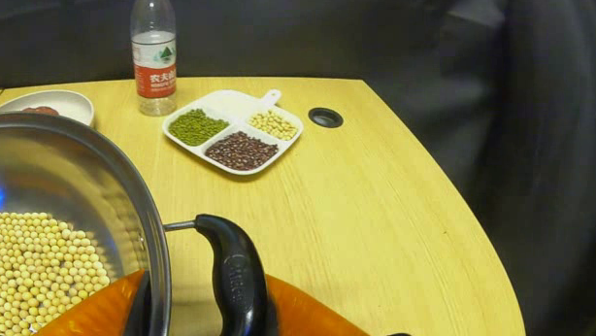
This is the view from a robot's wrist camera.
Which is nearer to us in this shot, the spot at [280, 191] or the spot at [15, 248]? The spot at [15, 248] is closest.
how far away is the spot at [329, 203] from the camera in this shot 353 mm.
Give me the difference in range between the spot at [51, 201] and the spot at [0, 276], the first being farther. The spot at [51, 201] sits 49 mm further back.
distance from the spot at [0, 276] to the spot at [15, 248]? I get 27 mm.
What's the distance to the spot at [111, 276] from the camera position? That's 153 mm.
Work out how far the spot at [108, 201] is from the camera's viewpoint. Close to 158 mm.
